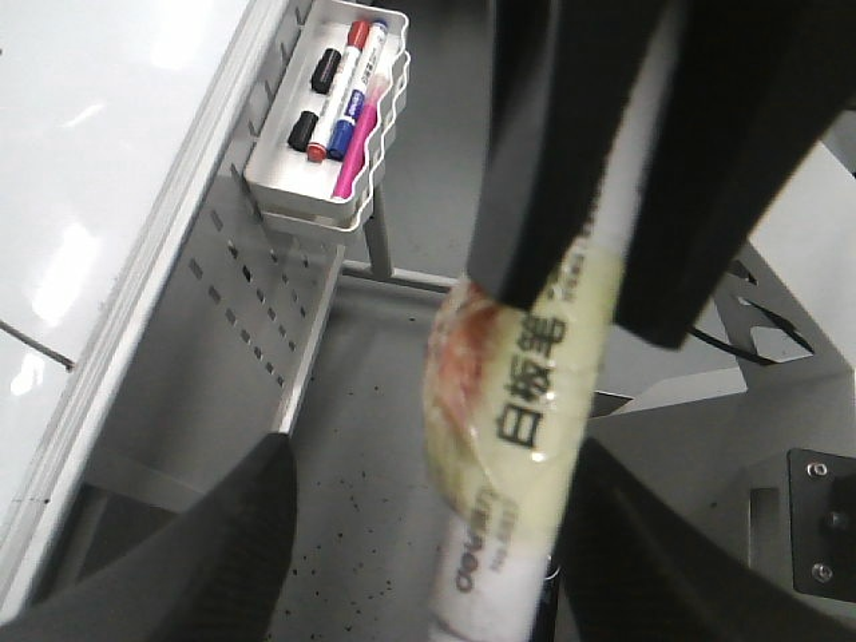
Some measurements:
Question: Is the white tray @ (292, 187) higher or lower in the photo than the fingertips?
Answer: higher

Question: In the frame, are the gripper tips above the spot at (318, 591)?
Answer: yes

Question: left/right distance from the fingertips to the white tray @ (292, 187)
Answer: left by 10.0 cm

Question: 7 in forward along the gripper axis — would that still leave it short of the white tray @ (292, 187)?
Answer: yes

